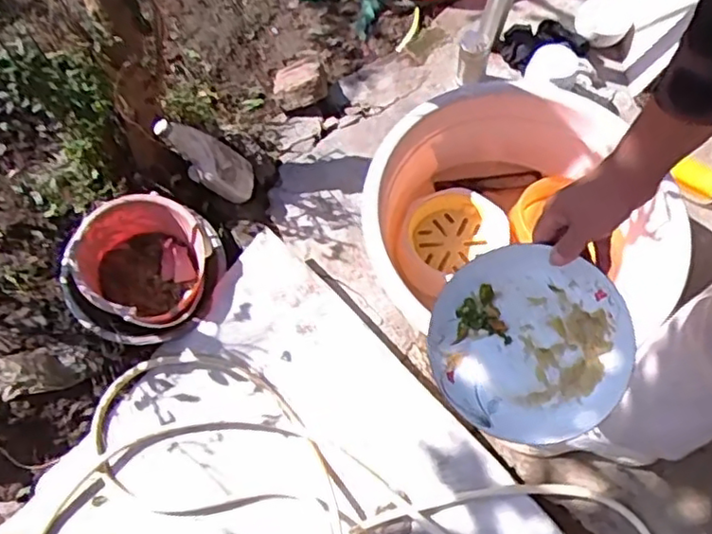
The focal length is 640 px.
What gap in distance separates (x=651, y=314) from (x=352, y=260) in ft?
1.74

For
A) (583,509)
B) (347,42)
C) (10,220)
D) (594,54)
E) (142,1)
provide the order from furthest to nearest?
(347,42) > (594,54) > (10,220) > (142,1) > (583,509)

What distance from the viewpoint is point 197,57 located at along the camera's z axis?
1.55 m

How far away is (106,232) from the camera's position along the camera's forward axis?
1.12 m

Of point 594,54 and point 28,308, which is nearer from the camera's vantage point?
point 28,308

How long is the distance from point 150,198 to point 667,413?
2.824ft

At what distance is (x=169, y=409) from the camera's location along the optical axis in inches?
43.52

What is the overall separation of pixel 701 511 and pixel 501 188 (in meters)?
0.63

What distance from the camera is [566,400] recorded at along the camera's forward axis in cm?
64.8

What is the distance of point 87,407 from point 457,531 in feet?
2.22

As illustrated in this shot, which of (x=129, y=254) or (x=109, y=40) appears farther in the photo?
(x=129, y=254)

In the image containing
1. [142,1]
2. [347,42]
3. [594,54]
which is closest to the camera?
[142,1]

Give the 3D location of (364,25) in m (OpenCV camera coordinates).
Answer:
(0.022, -0.605, 1.600)

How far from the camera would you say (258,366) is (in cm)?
112.0

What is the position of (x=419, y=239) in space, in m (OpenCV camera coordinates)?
(0.114, -0.050, 1.137)

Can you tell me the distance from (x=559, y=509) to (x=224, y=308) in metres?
0.64

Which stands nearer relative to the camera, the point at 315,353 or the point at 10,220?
the point at 315,353

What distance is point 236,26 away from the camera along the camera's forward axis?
5.353 feet

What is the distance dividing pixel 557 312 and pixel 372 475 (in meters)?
0.52

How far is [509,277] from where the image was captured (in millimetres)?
680

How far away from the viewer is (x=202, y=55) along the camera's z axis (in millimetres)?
1563

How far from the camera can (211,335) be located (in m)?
1.12

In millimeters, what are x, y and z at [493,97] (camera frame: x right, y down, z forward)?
(240, -294, 1114)
